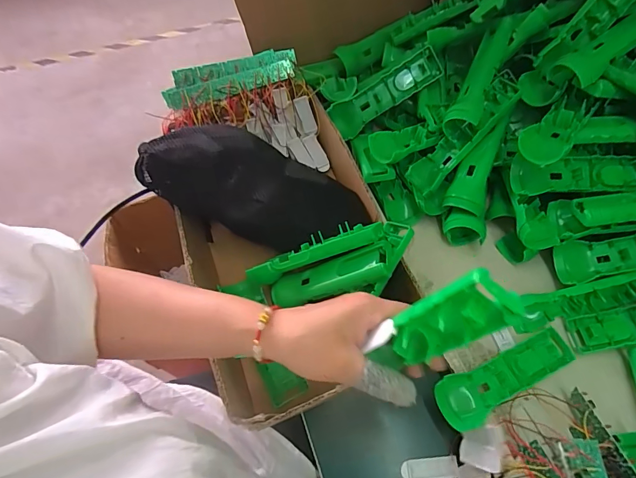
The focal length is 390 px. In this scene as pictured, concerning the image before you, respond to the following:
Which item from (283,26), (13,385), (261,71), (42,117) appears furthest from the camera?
(42,117)

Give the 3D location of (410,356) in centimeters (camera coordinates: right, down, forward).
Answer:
(6.6, 8.3, 27.0)

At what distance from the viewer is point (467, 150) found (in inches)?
17.76

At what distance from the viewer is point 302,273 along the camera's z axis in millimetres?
462

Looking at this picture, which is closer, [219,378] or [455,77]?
[219,378]

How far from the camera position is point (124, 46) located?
1388mm

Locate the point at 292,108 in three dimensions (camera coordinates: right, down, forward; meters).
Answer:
(-0.032, -0.178, 0.553)

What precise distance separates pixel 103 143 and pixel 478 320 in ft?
4.75

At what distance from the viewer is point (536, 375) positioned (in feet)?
1.27

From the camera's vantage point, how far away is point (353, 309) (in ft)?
0.92

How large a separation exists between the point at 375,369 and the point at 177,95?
418mm

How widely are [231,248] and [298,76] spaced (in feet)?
0.83

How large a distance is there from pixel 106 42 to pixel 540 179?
1.51 meters

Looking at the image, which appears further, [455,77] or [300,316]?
[455,77]

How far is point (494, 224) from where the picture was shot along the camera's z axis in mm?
494

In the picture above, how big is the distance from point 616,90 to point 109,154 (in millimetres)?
1411

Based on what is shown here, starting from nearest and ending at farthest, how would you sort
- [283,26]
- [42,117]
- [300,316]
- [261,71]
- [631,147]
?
[300,316] → [631,147] → [261,71] → [283,26] → [42,117]

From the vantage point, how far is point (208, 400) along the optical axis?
46.1 centimetres

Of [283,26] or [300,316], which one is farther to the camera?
[283,26]

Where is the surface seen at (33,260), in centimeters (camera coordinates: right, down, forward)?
(-17.8, 1.4, 26.8)

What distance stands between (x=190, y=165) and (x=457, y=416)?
0.38 m

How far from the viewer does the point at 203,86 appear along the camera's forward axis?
52.0cm

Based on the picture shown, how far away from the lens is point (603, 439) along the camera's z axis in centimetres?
33.1
